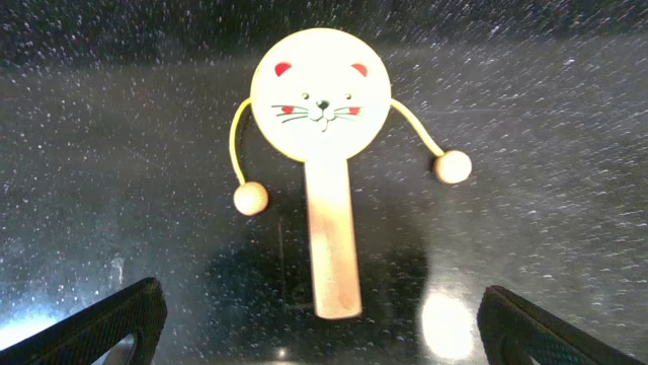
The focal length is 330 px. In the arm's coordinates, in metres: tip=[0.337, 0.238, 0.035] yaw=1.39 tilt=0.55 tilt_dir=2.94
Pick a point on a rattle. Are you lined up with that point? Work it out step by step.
Rattle: pixel (321, 96)
Where the gripper would land: (323, 281)
Offset right in the picture ≈ -0.002 m
Offset up in the picture ≈ 0.063 m
Picture right, in the arm's axes = (cos(yaw), sin(yaw)) = (cos(1.39), sin(1.39)) = (0.180, 0.984)
Picture up, in the arm's axes = (-sin(yaw), cos(yaw)) = (-0.984, 0.180)
Move = offset right × picture right + offset up × picture up = -0.002 × (0.180, 0.984) + 0.063 × (-0.984, 0.180) = (-0.062, 0.009) m
Target = tip + move = (0.337, 0.238) + (-0.062, 0.009) = (0.275, 0.247) m
Length of the move = √((-0.062)² + 0.009²) = 0.063 m
Lined up (within 0.02 m)? 0.063 ≥ 0.02, so no
